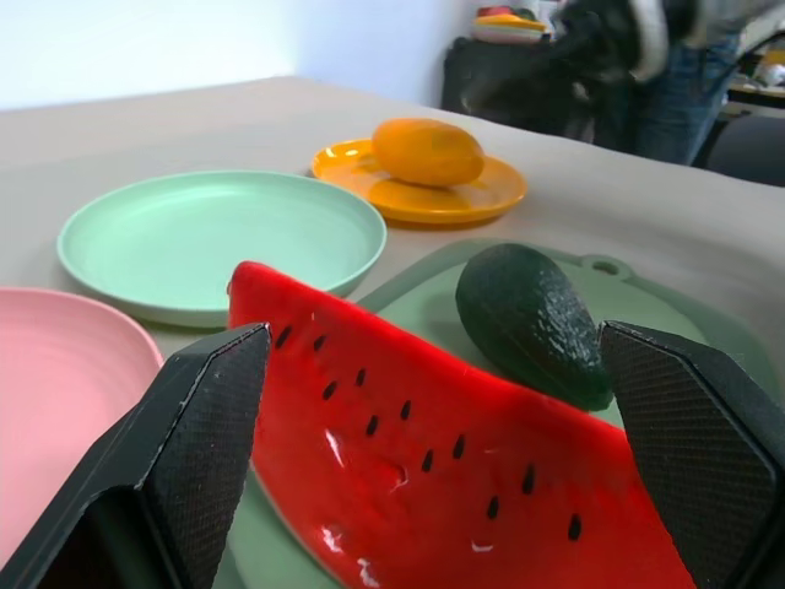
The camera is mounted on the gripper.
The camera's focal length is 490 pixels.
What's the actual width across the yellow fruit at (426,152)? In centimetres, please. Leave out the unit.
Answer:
5.6
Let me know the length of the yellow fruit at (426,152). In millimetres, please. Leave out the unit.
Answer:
95
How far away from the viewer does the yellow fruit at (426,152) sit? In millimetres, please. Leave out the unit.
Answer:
408
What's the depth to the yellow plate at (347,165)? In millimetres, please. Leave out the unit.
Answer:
468
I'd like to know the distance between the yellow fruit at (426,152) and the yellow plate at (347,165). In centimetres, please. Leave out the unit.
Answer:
9.3
